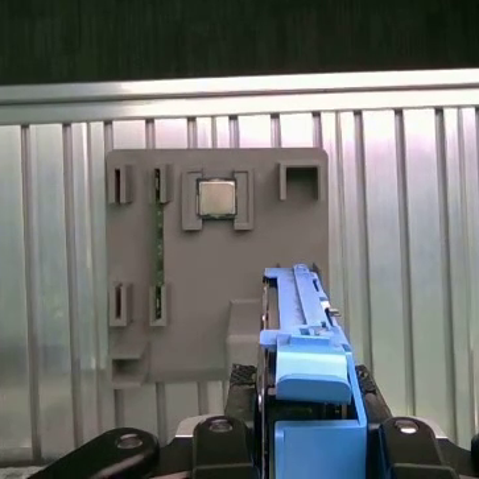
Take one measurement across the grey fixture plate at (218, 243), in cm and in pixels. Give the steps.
Physical size ≈ 21.2 cm
Edge pixels: (216, 149), (219, 376)
Apparent size = √((219 − 216)² + (376 − 149)²) = 227 px
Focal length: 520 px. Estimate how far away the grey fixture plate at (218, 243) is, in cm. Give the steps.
Distance = focal length × physical size ÷ apparent size = 520 × 21.2 ÷ 227 = 48.6 cm
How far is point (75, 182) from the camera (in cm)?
49.2
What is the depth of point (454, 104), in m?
0.504
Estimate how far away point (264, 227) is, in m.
0.486
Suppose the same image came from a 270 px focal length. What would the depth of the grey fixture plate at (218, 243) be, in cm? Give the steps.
Distance = focal length × physical size ÷ apparent size = 270 × 21.2 ÷ 227 = 25.2 cm
